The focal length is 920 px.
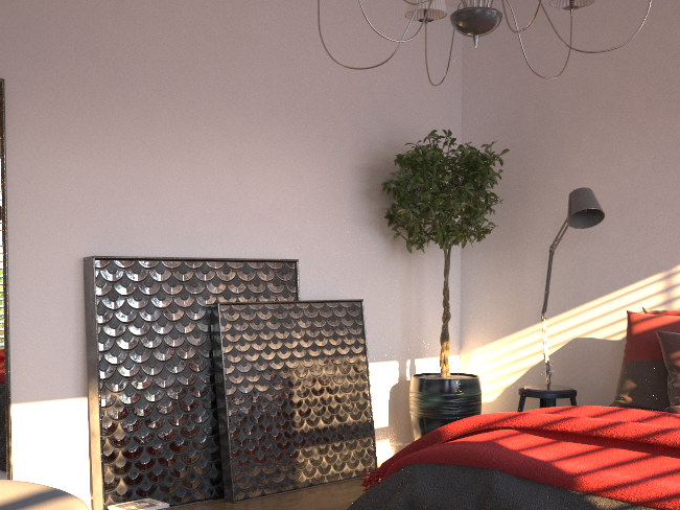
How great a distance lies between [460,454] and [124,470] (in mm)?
1812

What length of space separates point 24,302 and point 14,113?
85 cm

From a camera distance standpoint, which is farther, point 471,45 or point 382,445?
point 471,45

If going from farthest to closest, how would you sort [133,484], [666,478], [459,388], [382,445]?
[382,445]
[459,388]
[133,484]
[666,478]

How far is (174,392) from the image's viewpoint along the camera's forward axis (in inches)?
180

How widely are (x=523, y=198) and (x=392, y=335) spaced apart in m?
1.20

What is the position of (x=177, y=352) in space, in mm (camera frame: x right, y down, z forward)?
(-816, 489, 4610)

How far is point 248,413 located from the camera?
474cm

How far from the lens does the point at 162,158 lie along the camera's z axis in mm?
4708

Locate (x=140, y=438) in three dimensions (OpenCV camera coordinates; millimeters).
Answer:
(-967, 888, 4431)

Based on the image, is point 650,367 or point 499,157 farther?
point 499,157

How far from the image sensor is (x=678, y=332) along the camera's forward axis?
4.46 m

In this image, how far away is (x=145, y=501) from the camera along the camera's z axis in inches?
168

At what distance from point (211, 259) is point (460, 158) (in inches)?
64.7

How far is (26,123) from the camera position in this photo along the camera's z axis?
424cm

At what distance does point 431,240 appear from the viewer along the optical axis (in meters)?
6.06

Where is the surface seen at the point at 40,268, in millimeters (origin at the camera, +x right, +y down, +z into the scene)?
(-1376, 62, 4260)

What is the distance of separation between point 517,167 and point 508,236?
1.44ft

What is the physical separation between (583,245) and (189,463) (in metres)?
2.65

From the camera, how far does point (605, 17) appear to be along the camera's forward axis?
5480 mm

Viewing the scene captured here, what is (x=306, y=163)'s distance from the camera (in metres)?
5.35

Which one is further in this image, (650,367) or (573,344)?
(573,344)

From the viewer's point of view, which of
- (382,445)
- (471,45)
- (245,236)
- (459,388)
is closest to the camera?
(245,236)
